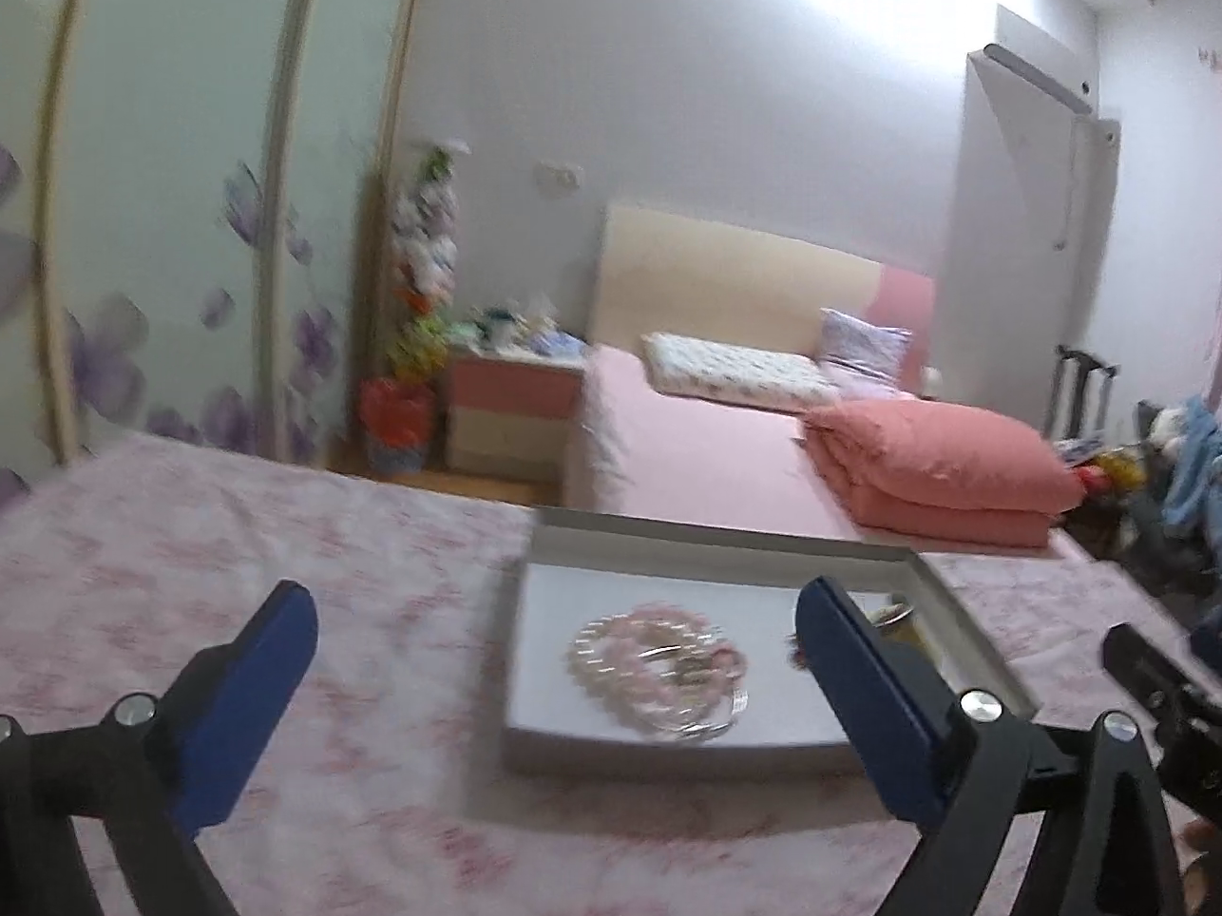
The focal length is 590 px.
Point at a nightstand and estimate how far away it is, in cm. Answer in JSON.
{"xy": [510, 399], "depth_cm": 203.8}
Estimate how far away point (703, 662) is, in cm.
31.3
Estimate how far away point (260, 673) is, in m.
0.08
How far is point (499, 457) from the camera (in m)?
2.12
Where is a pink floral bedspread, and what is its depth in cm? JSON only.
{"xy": [426, 892], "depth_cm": 17.2}
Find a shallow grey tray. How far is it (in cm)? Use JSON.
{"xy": [589, 566], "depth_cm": 41.2}
